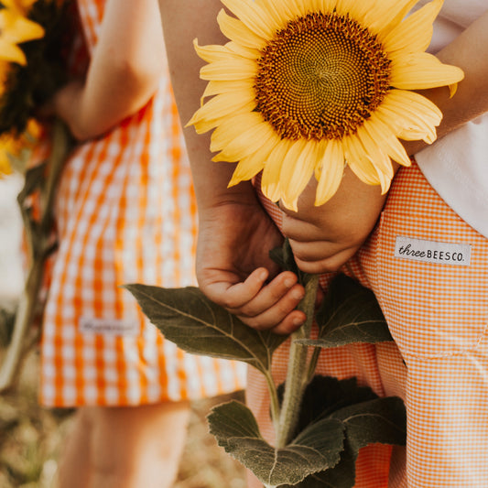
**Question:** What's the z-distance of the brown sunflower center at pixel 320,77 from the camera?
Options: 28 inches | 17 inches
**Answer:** 17 inches

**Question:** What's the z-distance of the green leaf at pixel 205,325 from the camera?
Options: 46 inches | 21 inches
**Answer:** 21 inches

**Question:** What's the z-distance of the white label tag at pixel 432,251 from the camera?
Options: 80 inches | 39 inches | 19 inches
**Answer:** 19 inches

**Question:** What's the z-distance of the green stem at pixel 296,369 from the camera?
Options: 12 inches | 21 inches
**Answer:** 21 inches

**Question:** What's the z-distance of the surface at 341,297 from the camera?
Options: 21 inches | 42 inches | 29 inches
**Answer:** 21 inches

